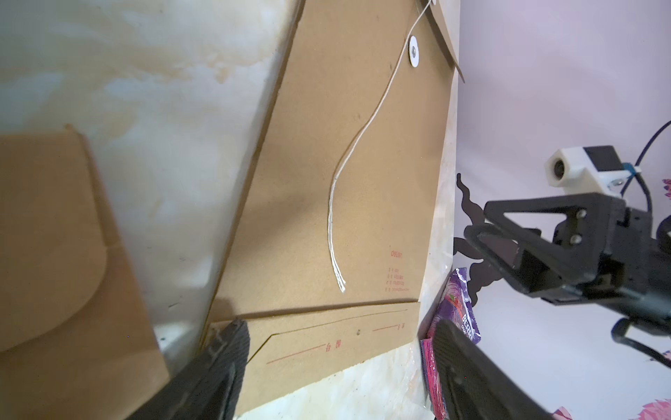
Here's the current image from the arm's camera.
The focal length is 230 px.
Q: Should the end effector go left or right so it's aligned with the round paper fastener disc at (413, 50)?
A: right
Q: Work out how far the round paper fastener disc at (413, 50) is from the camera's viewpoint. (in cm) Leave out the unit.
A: 20.6
